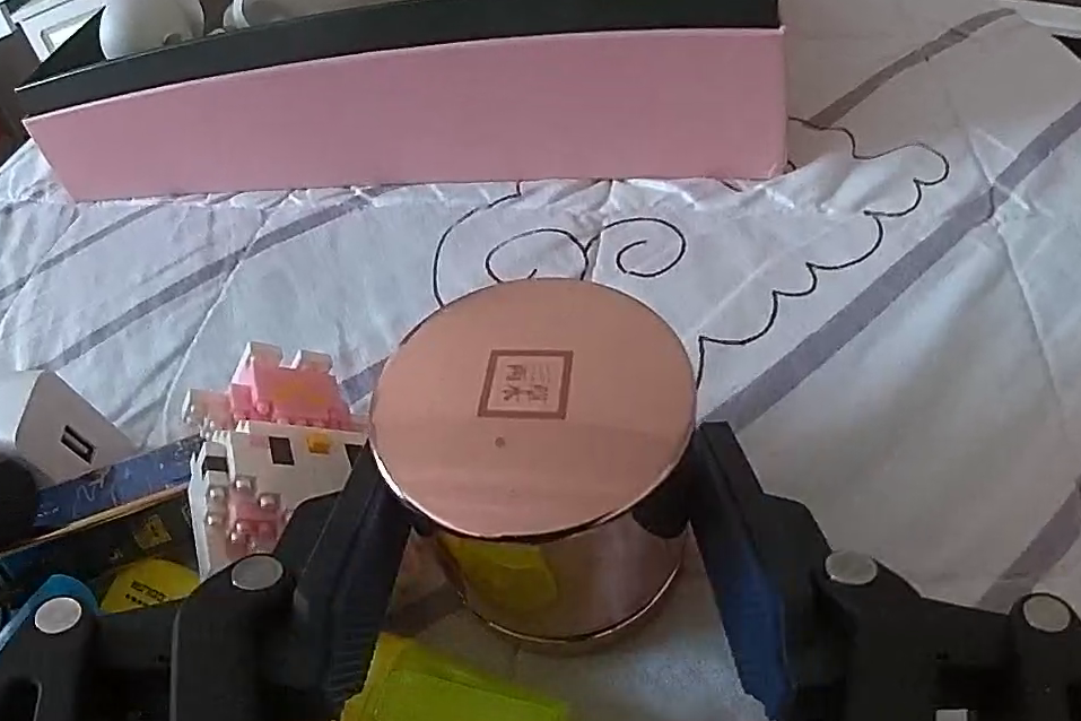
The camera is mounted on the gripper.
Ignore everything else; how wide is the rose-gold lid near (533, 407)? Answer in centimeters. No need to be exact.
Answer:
It's about 4 centimeters across.
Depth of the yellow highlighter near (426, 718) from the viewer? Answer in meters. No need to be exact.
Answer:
Looks like 0.09 meters.
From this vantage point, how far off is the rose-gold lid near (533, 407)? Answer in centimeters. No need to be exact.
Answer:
Maybe 9 centimeters.
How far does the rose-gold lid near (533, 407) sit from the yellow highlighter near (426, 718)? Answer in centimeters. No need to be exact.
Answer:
It's about 5 centimeters.
